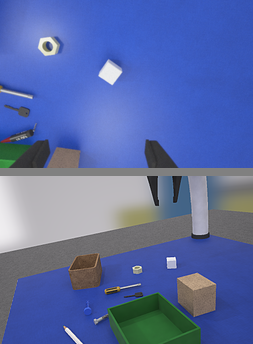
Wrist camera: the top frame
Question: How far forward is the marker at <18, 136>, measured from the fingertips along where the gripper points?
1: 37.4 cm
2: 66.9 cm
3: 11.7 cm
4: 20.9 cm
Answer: 4

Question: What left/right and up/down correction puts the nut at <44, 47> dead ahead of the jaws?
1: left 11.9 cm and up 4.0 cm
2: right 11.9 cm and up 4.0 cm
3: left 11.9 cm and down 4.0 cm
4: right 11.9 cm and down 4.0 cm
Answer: 1

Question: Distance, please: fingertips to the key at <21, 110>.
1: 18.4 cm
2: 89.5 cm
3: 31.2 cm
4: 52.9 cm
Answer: 3

